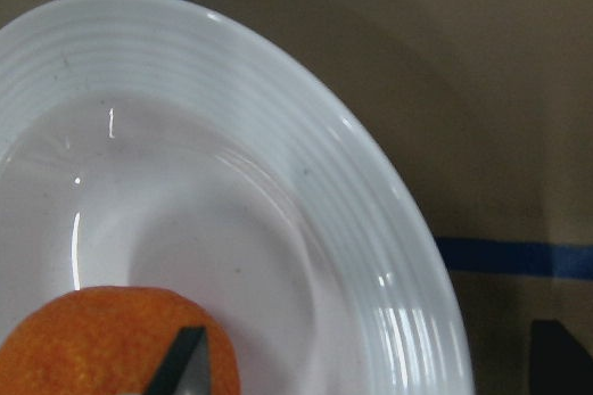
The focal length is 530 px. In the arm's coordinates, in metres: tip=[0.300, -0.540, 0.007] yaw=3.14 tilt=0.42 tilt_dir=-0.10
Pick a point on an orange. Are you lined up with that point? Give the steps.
Orange: pixel (95, 344)
Going straight down, the gripper lands at: (366, 336)
Offset right in the image ≈ -0.063 m
Offset up in the image ≈ 0.006 m
Image right, in the arm's axes = (cos(yaw), sin(yaw)) = (cos(3.14), sin(3.14)) = (-1.000, 0.002)
Image up, in the arm's axes = (-sin(yaw), cos(yaw)) = (-0.002, -1.000)
Move = offset right · image right + offset up · image up = -0.063 · (-1.000, 0.002) + 0.006 · (-0.002, -1.000) = (0.063, -0.006) m
New position = tip + move = (0.300, -0.540) + (0.063, -0.006) = (0.363, -0.546) m
Distance to move = √(0.063² + (-0.006)²) = 0.063 m
Lined up (within 0.02 m)? 0.063 ≥ 0.02, so no
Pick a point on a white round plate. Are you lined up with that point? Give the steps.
White round plate: pixel (148, 145)
Going straight down, the gripper lands at: (366, 336)
Offset right in the image ≈ -0.071 m
Offset up in the image ≈ 0.059 m
Image right, in the arm's axes = (cos(yaw), sin(yaw)) = (cos(3.14), sin(3.14)) = (-1.000, 0.002)
Image up, in the arm's axes = (-sin(yaw), cos(yaw)) = (-0.002, -1.000)
Move = offset right · image right + offset up · image up = -0.071 · (-1.000, 0.002) + 0.059 · (-0.002, -1.000) = (0.071, -0.059) m
New position = tip + move = (0.300, -0.540) + (0.071, -0.059) = (0.371, -0.599) m
Distance to move = √(0.071² + (-0.059)²) = 0.092 m
Lined up (within 0.02 m)? 0.092 ≥ 0.02, so no
